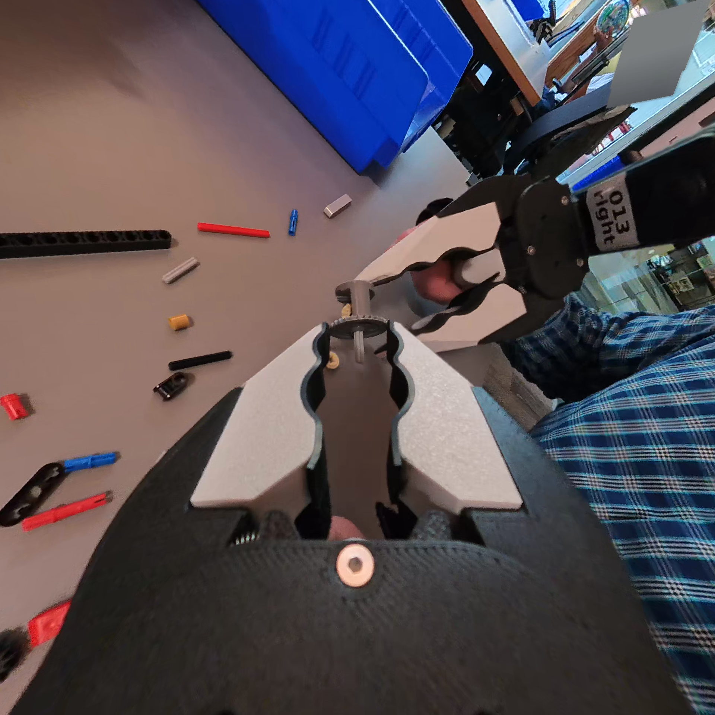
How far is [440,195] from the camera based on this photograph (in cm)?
41.2

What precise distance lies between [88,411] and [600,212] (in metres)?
0.293

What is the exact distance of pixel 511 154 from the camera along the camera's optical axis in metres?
1.744

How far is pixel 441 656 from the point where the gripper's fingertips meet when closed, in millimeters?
125

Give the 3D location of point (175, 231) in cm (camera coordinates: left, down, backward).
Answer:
(11.2, -7.7, -18.4)

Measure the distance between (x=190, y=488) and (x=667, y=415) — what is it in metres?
0.300

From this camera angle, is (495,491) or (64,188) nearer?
(495,491)

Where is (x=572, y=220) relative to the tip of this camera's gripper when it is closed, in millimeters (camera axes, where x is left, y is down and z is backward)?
(-139, -73, -42)

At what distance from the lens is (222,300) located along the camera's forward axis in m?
0.186

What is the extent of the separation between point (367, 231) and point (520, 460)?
267mm

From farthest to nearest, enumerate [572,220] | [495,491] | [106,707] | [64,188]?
[572,220] → [64,188] → [495,491] → [106,707]

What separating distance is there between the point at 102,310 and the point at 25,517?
0.092 meters

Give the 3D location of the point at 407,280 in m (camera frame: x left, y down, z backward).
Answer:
(-0.050, -0.077, -0.302)

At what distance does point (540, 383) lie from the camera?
15.74 inches

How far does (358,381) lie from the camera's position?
225 millimetres

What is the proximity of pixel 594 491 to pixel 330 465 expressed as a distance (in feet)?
0.620

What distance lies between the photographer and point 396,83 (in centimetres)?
24.1

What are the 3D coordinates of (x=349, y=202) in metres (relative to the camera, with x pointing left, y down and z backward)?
(0.008, -0.145, -0.280)

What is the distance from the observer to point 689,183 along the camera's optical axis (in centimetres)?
13.1

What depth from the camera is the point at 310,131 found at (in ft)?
0.970

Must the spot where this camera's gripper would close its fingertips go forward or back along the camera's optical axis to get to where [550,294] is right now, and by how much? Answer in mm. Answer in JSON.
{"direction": "forward", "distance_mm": 40}

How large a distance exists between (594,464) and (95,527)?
30.4 cm

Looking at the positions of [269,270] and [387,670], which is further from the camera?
[269,270]

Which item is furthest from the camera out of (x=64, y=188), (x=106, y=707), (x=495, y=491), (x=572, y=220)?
(x=572, y=220)

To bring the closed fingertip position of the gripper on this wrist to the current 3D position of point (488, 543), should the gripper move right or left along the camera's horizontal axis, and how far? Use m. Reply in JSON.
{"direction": "right", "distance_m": 0.024}

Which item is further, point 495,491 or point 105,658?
point 495,491

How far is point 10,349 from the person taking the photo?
0.416 ft
